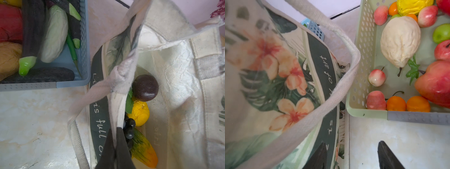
The TCP must translate sideways to align with the pale green basket seen at (366, 113), by 22mm to the right.
The approach depth from the fingertips to the pale green basket seen at (366, 113) is about 49mm.
